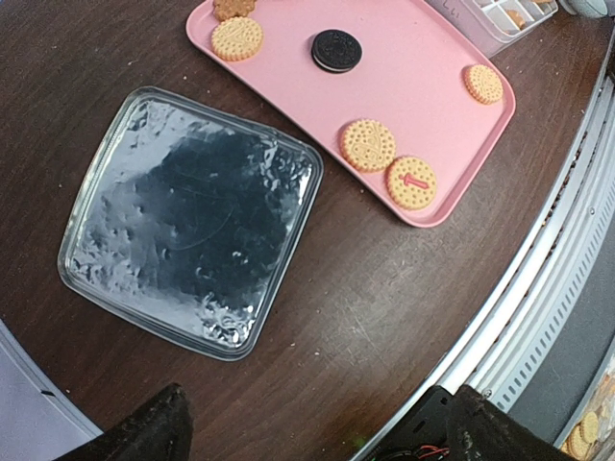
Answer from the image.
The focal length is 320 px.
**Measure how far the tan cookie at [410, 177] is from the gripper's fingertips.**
About 22.3 centimeters.

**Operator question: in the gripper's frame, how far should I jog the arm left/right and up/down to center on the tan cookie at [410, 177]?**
Right by 7.9 centimeters / up by 2.5 centimeters.

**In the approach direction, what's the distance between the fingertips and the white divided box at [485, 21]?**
About 26.1 centimeters.

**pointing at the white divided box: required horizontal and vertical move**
Right by 17.2 centimeters / up by 19.0 centimeters.

